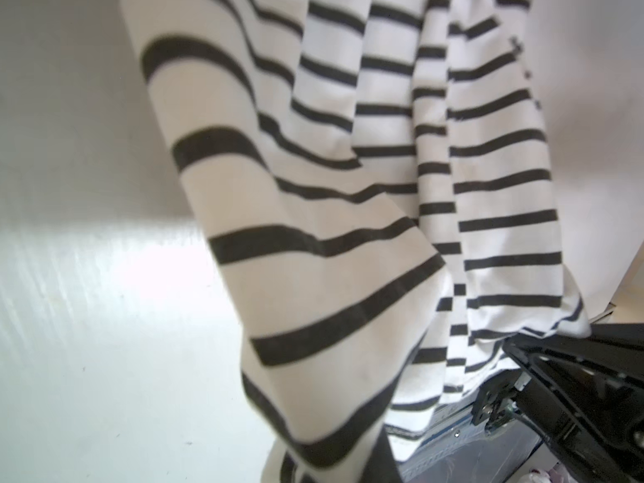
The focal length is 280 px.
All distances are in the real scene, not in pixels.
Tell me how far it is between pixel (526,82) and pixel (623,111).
My estimate is 22.3 centimeters.
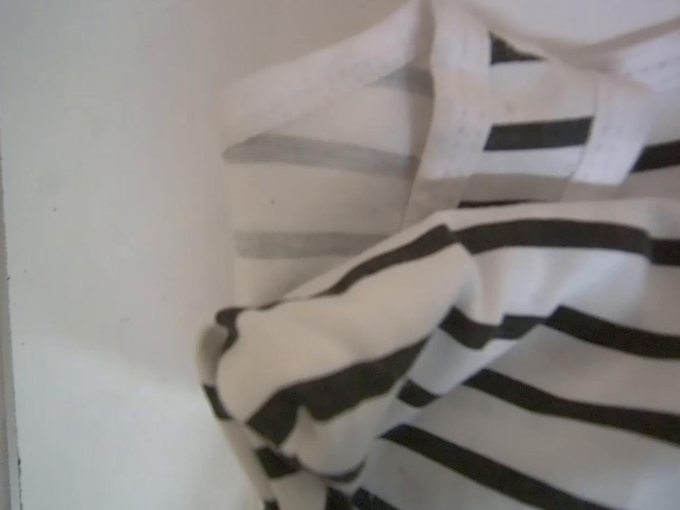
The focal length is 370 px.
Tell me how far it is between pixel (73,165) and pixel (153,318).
My estimate is 5.7 centimeters.
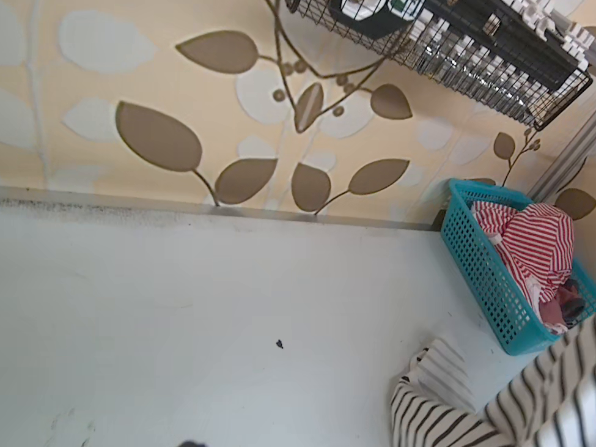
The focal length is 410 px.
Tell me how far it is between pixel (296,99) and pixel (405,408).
My estimate is 40.0 centimeters.
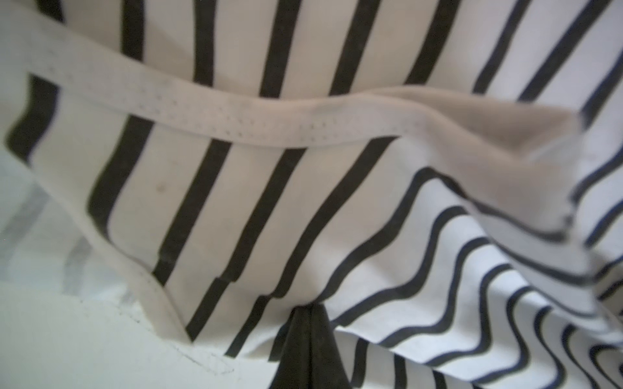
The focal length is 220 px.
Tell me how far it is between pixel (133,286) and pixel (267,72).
My estimate is 8.8 centimeters.
